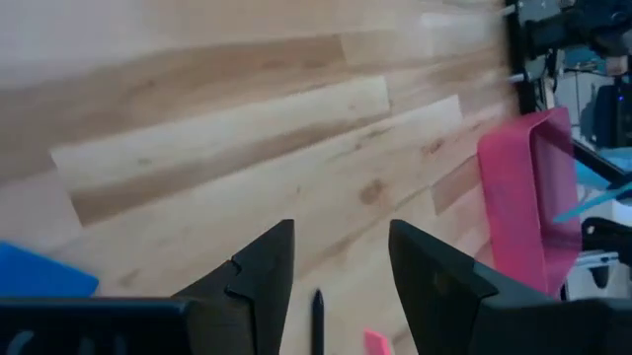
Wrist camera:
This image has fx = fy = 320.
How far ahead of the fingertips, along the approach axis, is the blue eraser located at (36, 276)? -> 3.7 cm forward.
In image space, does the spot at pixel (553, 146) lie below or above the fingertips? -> Above.
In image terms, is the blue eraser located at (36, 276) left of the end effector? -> Yes.
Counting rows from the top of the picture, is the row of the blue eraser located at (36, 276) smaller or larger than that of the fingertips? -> Larger.
